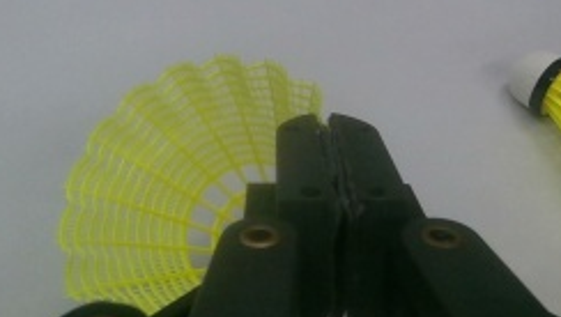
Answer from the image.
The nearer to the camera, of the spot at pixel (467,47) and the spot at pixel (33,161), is the spot at pixel (33,161).
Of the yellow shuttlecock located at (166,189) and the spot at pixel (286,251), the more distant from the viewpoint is the yellow shuttlecock located at (166,189).
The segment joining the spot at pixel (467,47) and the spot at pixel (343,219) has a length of twenty-one centimetres.
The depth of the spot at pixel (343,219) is eight centimetres.
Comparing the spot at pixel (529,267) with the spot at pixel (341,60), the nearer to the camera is the spot at pixel (529,267).
